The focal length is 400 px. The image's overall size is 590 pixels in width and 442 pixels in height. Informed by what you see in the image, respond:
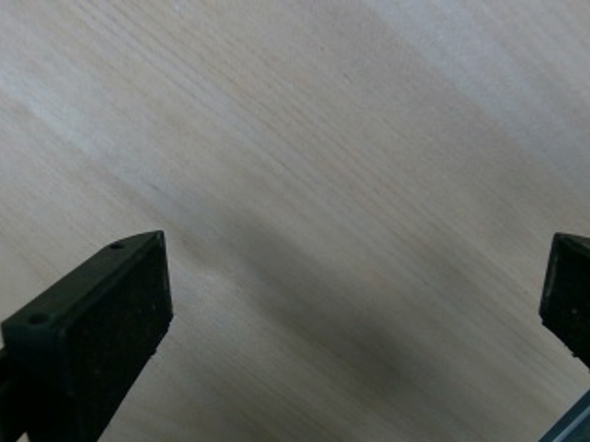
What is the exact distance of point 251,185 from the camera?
11.6cm

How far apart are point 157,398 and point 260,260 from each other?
5.6 centimetres

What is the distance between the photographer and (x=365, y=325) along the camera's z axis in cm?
12.2

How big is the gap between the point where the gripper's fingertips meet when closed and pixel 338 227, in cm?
0.8

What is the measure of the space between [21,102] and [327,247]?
0.310 ft

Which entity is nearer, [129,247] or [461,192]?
[129,247]

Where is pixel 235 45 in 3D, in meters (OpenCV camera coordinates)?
(-0.016, -0.048, 0.110)

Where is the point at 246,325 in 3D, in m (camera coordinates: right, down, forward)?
(-0.015, 0.032, 0.123)

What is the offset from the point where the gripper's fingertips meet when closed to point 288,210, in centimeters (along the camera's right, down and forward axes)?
(-1.8, -0.9, 0.5)

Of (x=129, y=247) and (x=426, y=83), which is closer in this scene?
(x=129, y=247)

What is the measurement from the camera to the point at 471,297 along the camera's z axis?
119mm

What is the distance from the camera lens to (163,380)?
12.8 centimetres

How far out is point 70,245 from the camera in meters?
0.121

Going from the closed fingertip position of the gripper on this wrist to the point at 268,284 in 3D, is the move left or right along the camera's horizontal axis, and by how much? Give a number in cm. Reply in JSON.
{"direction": "left", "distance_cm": 2.4}

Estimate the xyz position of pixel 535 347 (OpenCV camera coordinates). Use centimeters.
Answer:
(7.6, 4.0, 12.0)

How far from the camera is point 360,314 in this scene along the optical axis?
0.121 metres

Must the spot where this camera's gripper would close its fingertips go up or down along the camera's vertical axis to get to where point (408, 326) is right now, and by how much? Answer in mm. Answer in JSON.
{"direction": "down", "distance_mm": 26}

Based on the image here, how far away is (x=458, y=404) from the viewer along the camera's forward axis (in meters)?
0.125

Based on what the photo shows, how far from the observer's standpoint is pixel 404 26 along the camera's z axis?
10.7cm

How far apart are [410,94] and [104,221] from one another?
3.73 inches

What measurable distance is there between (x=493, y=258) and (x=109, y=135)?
11.7 cm

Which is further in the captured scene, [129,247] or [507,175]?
[507,175]

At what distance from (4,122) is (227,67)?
0.064 meters

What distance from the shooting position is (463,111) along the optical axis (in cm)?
11.0

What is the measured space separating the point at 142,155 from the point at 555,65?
4.66 inches
